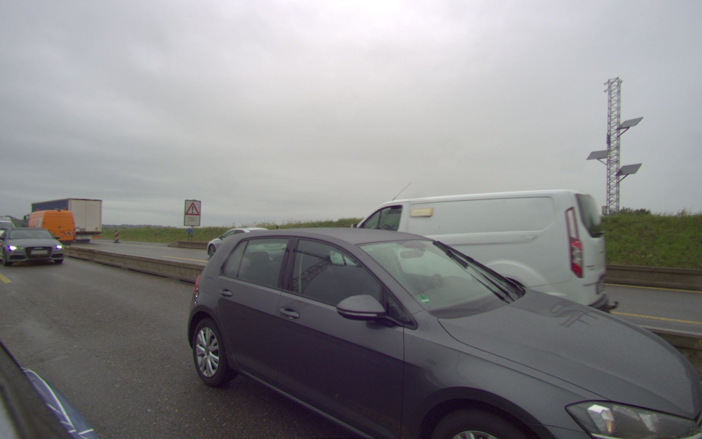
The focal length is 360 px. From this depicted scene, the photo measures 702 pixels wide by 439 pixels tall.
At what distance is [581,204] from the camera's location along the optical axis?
454cm

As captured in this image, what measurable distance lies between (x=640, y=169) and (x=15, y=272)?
54.9 ft

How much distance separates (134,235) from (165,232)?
25.1 feet

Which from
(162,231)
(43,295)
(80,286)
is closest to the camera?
(43,295)

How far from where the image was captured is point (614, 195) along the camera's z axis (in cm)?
436

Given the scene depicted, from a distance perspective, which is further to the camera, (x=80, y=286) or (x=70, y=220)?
(x=70, y=220)

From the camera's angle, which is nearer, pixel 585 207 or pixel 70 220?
pixel 585 207

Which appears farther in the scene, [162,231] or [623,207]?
[162,231]

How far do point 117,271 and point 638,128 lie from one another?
14.2m

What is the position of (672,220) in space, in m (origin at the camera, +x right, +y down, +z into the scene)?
(3.56, 0.02, 3.97)

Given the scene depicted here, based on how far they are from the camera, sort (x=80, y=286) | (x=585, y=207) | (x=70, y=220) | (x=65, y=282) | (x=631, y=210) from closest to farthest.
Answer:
(x=631, y=210) < (x=585, y=207) < (x=80, y=286) < (x=65, y=282) < (x=70, y=220)

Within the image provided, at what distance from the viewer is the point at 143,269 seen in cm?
1182

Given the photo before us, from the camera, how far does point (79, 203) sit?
3135cm

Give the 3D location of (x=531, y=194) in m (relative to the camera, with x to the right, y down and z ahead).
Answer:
(2.54, -0.32, 4.99)

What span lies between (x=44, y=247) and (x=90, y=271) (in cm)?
322

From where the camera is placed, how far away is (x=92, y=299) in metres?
7.66

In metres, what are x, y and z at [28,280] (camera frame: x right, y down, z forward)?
(-9.03, 1.72, 10.39)

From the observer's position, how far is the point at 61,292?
8498 millimetres

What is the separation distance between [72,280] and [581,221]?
12.3 metres

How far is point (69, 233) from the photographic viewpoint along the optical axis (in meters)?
24.4

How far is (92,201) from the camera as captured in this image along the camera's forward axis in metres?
32.1

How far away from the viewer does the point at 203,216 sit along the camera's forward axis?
96.2 feet

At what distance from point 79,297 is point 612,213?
9712 mm
